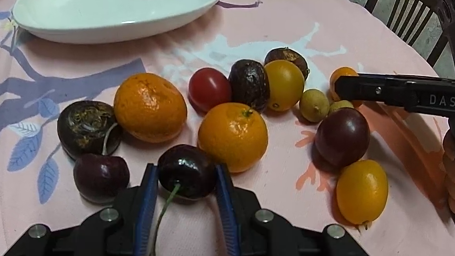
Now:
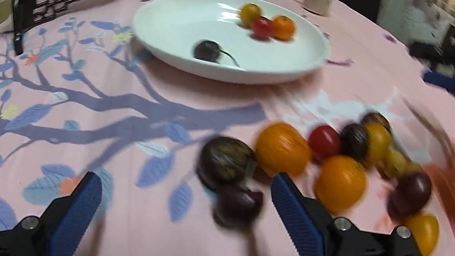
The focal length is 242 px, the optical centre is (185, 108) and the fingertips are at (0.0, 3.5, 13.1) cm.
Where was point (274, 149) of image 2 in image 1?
[127, 105]
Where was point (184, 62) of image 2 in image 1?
[57, 33]
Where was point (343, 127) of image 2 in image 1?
[233, 69]
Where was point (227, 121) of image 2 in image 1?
[100, 85]
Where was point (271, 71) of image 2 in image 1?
[147, 21]
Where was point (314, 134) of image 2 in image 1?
[195, 81]
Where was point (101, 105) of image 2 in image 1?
out of view
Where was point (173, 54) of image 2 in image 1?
[46, 28]
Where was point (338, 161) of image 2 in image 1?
[223, 108]
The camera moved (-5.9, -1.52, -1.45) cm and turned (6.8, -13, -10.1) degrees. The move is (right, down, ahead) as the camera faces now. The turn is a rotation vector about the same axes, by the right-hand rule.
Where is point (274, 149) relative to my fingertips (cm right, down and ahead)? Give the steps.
Same point in image 1: (127, 105)
Lens distortion: small
Corrected for the turn = (127, 105) rotated by (-6.8, 13, 10.1) degrees = (182, 128)
Shift in x = 182 − 274 = -92 px
Pixels from centre = 182 − 185 = -3 px
Depth = (focal length × move right − pixels from centre × move ahead) / shift = (242 × (-5.9) − (-3) × (-1.45)) / (-92) = (-1427.8 − 4.35) / (-92) = -1432.15 / (-92) = 15.6 cm
Right of the camera ≈ 6.1 cm
Down from the camera ≈ 2.8 cm
Offset = (right, down, depth) − fingertips = (6.1, 2.8, 15.6) − (0.0, 3.5, 13.1) = (6.1, -0.7, 2.5) cm
If I closed now, would that point be between the fingertips? no
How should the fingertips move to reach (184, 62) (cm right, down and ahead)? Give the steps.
Same point in image 1: (57, 33)
Lens distortion: too large to triangulate
Depth ≈ 21.3 cm
Right of the camera = (x − centre x) × depth / focal length = (184 − 185) × 21.3 / 242 = -0.1 cm
Down from the camera = (y − centre y) × depth / focal length = (62 − 108) × 21.3 / 242 = -4.0 cm
Offset = (right, down, depth) − fingertips = (-0.1, -4.0, 21.3) − (0.0, 3.5, 13.1) = (-0.1, -7.5, 8.2) cm
If I closed now, would that point be between the fingertips? no
